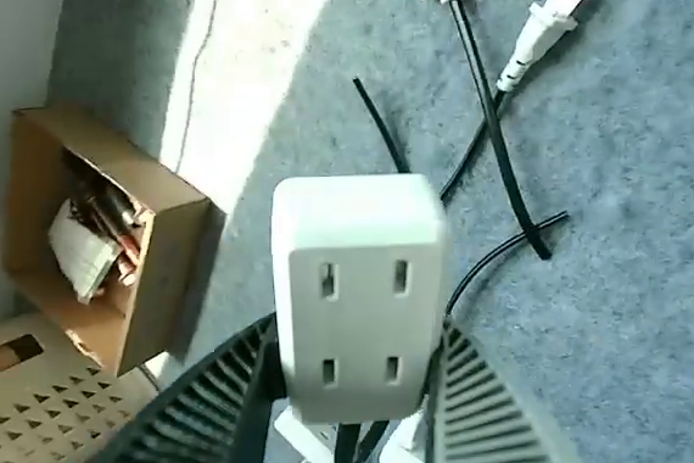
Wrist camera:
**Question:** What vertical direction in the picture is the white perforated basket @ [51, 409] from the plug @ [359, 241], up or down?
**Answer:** Down

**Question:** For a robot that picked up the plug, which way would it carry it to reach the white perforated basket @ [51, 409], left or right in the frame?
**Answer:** Left

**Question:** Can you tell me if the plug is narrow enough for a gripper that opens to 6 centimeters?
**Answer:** Yes

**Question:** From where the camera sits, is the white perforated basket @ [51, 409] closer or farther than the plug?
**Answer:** Farther

